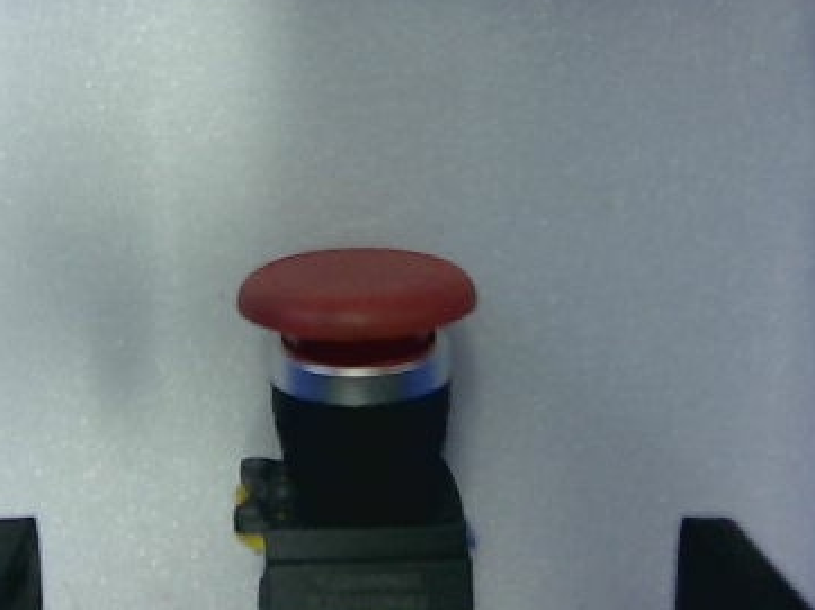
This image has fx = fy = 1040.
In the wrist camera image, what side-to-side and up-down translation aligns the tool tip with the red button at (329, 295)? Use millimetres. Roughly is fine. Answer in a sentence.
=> To line the gripper up with the red button at (329, 295), it should move 6 mm to the left and 37 mm up.
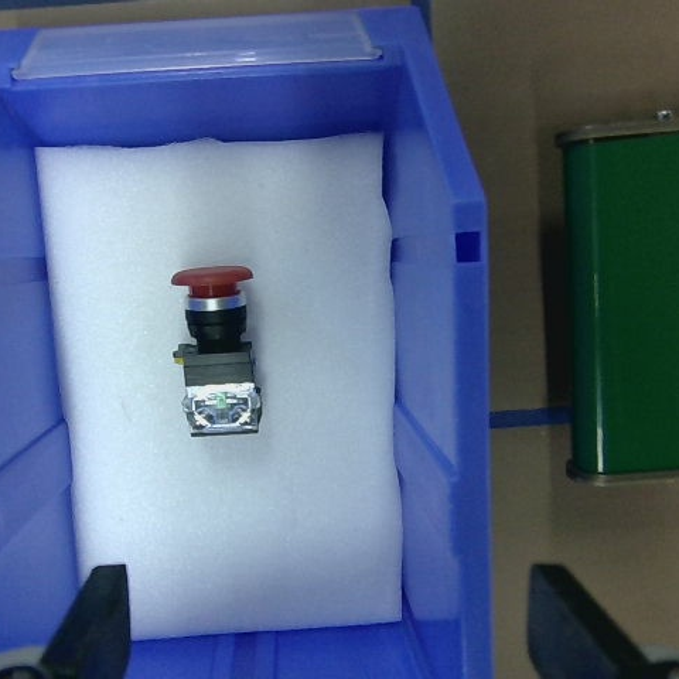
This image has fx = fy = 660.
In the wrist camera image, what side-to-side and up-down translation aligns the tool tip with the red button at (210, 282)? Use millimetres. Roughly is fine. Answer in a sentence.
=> To line the gripper up with the red button at (210, 282), it should move 47 mm to the left and 69 mm up.
